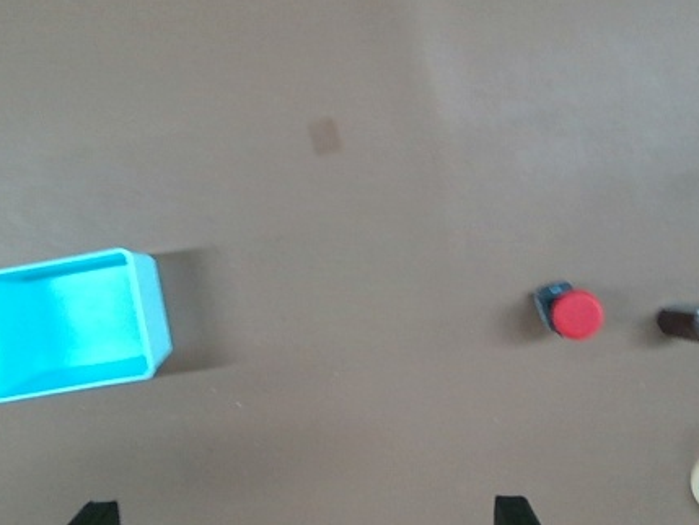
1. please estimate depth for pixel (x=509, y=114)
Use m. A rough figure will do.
Around 0.55 m.
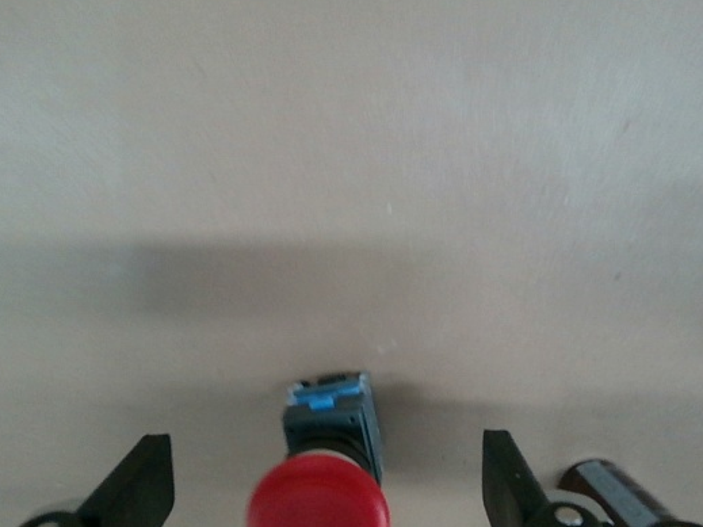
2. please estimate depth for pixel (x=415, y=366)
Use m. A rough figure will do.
Around 0.21 m.
